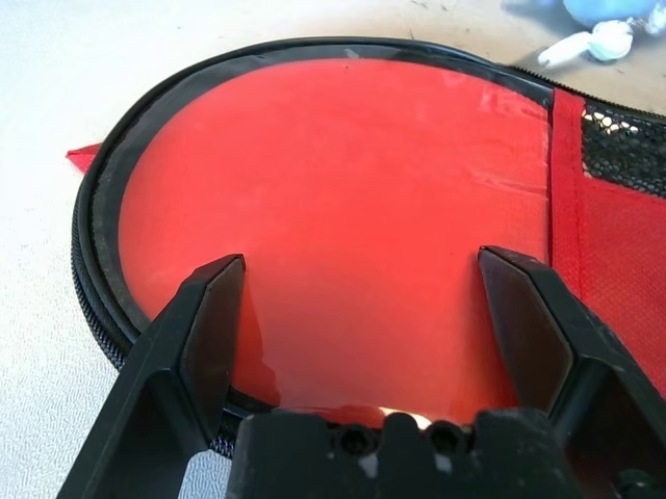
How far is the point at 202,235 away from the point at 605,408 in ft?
0.39

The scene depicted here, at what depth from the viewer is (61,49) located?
205mm

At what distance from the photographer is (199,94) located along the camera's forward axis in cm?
17.6

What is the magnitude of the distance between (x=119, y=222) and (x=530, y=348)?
13.0 cm

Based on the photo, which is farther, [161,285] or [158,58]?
[158,58]

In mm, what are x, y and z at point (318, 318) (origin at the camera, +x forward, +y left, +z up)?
(125, 4, -20)

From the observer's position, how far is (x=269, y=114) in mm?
173

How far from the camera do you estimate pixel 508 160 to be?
0.16 meters

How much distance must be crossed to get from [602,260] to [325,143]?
109mm

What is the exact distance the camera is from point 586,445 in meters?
0.08

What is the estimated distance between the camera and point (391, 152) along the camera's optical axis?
16.4 centimetres

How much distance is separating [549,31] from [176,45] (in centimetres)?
21.3

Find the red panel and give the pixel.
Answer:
[343,198]

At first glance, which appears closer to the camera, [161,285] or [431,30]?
[161,285]

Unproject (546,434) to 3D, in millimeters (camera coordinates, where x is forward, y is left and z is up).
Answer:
(62, -32, -28)

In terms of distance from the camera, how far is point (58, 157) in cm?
17.0

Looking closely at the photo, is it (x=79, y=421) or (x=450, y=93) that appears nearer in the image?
(x=79, y=421)

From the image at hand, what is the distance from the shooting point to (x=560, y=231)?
5.69 inches
